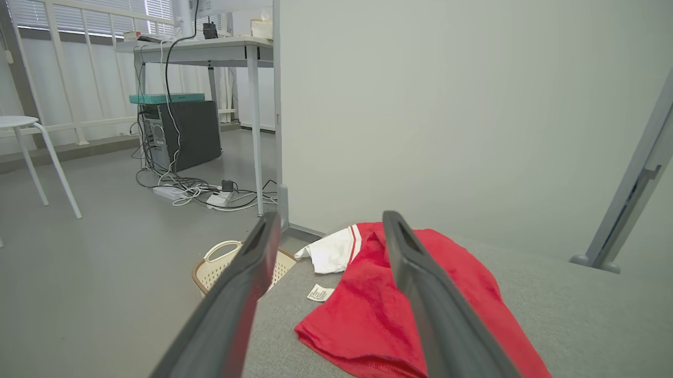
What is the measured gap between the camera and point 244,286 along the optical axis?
0.230 feet

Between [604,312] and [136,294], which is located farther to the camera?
[136,294]

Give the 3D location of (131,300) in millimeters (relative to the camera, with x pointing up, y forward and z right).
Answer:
(-315, 764, -627)

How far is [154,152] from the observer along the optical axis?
1.706 m

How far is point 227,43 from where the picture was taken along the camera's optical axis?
970 millimetres

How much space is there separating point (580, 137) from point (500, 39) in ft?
0.969

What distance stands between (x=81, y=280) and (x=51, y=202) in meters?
0.874

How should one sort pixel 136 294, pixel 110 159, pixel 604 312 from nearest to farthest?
pixel 604 312
pixel 136 294
pixel 110 159

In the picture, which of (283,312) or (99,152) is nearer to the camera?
(283,312)

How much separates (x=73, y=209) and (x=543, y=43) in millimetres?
1823

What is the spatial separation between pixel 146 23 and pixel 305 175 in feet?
8.021

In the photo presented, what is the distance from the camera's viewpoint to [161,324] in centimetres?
68.5

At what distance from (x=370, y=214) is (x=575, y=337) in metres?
0.650

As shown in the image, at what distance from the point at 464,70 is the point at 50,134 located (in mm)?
2739

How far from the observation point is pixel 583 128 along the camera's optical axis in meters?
0.574

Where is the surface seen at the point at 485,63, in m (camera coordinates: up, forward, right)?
(0.323, 0.614, 0.358)

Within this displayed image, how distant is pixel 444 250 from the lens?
1.010 ft

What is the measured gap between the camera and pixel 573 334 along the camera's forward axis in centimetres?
26.0

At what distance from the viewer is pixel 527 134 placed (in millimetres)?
627

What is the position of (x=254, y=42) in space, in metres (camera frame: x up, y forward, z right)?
(0.566, 0.936, -0.299)

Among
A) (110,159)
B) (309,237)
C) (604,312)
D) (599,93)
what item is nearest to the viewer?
(604,312)

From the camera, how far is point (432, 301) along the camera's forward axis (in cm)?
6.6

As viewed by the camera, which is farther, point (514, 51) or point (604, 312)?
point (514, 51)
